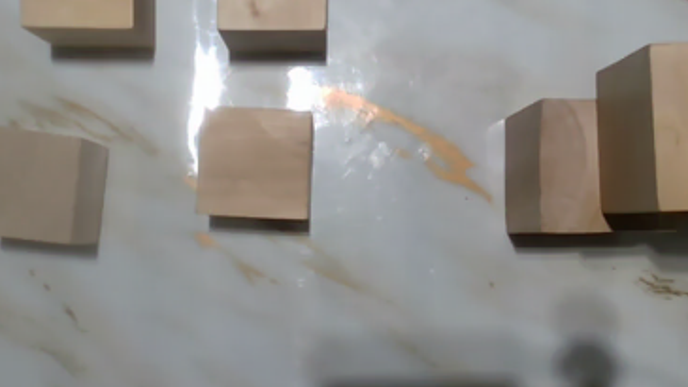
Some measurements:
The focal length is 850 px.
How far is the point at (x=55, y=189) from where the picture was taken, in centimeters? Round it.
Approx. 37 cm.
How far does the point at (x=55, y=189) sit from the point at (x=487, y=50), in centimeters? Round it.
Approx. 22 cm.
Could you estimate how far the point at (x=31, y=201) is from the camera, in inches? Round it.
Approx. 15 in.
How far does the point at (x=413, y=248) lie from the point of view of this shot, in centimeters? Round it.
Approx. 43 cm.
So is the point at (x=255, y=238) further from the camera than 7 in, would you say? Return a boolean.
True
